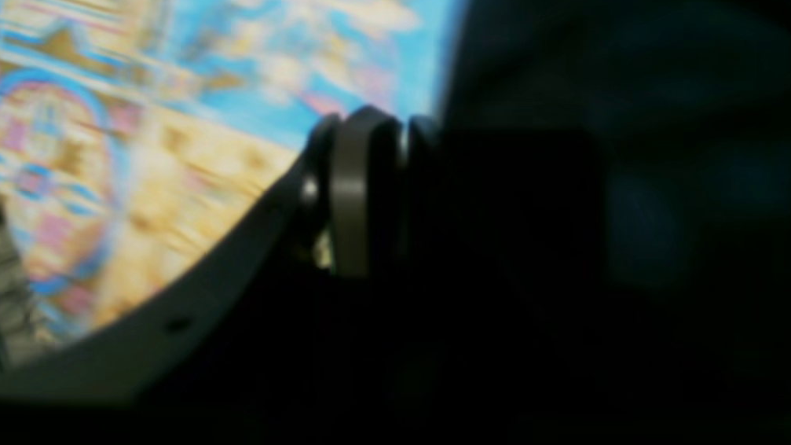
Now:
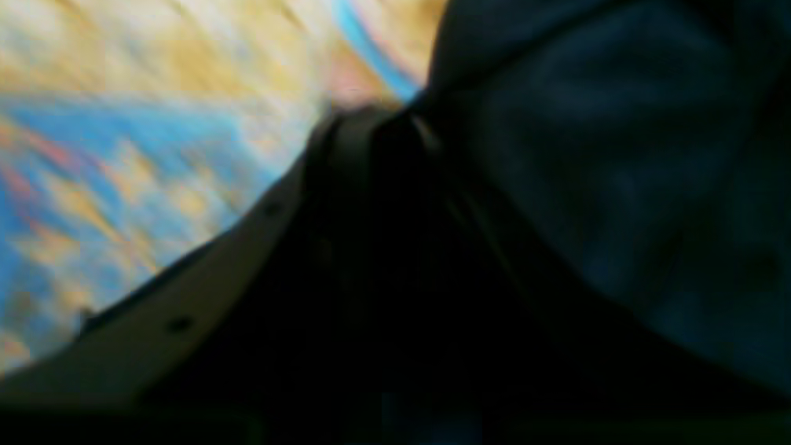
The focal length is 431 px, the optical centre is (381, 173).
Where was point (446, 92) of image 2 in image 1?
moved
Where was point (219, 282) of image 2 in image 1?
on the gripper
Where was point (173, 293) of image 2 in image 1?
on the gripper
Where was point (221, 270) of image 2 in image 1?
on the gripper
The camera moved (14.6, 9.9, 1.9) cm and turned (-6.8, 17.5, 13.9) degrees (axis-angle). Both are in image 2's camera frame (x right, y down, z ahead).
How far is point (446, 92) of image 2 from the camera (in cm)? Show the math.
Match in image 1: it moved, so can't triangulate
Depth ≈ 11.2 cm
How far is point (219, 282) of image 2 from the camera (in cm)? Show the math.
Match in image 1: it moves with the camera, so can't triangulate
Depth ≈ 6.5 cm
